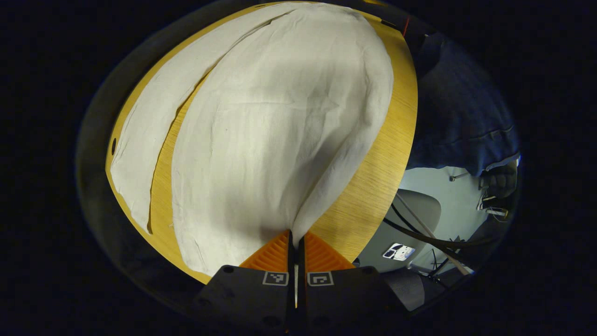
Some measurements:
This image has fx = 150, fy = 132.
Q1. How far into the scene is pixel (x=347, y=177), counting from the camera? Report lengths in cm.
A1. 12.7 cm

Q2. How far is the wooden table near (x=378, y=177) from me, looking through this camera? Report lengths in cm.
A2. 12.7 cm

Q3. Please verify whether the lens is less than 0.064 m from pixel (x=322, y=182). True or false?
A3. False

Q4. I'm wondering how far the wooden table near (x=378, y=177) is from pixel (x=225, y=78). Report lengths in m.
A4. 0.216 m

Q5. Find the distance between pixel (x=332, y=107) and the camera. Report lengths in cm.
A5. 12.8 cm

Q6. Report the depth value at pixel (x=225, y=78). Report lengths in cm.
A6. 13.4 cm

